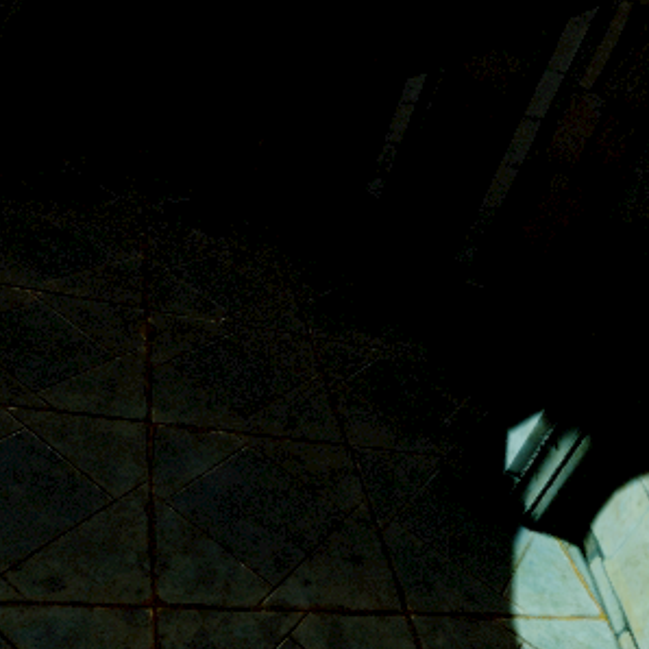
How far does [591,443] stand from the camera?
9.66 ft

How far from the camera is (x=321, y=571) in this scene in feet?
8.39

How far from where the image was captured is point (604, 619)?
112 inches

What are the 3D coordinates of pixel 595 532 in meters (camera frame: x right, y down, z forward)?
(1.23, 0.96, 3.12)

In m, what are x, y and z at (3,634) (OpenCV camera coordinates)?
(-0.95, 0.92, 1.95)

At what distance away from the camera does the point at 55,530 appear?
233 centimetres

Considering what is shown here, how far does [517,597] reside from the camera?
2.78 meters

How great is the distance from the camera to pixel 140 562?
7.63 feet

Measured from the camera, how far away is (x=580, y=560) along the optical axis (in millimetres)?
3118

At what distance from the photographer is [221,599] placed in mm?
2301

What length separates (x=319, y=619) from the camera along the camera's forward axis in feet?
7.75
